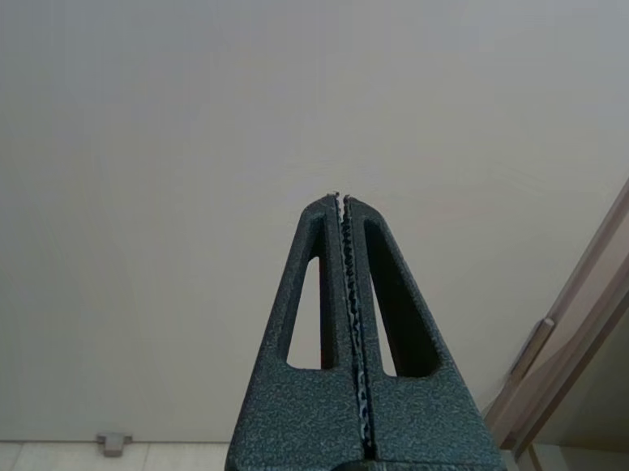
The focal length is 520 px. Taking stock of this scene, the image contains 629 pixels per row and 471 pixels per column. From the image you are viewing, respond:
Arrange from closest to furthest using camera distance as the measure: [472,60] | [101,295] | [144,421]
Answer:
[472,60] → [101,295] → [144,421]

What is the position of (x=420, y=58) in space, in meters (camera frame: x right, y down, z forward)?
(0.097, -0.163, 0.485)

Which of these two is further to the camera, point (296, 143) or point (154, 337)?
point (154, 337)

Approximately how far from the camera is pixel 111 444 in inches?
30.27

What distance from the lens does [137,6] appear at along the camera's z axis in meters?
0.433

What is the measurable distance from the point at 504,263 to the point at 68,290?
0.535 metres

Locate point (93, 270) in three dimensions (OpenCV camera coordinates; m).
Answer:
(-0.260, 0.042, 0.594)

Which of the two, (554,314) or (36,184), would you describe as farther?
(554,314)

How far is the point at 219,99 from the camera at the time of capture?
0.488 metres

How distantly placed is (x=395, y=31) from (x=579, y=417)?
664 millimetres

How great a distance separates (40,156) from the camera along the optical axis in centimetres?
50.1

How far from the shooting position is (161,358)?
0.697 m

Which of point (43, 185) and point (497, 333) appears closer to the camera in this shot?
point (43, 185)

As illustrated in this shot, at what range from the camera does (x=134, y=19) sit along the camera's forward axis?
1.438 ft

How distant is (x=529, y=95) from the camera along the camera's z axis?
51.7 cm

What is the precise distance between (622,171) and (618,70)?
124 mm

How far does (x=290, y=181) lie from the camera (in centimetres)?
55.0

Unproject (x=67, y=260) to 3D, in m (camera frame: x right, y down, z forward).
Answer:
(-0.285, 0.029, 0.580)

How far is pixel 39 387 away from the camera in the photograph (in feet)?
2.326

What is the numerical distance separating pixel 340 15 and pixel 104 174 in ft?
0.918

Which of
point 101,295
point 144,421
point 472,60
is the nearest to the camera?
point 472,60

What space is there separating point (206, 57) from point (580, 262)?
0.512 m

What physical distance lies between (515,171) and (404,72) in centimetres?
17.6
